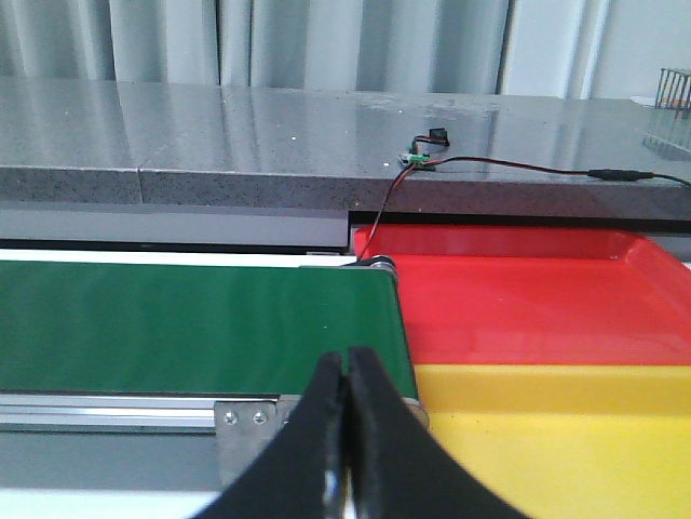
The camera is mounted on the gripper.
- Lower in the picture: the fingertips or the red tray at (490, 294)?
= the fingertips
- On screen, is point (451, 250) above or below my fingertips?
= above
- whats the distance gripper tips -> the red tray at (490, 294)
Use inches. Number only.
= 17.2
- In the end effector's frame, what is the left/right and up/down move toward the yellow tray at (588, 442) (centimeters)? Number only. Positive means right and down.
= (+15.8, +17.3)
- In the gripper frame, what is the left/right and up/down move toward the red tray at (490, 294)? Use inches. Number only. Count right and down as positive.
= (+5.6, +6.3)
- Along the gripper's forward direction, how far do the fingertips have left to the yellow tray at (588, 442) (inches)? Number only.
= 7.4
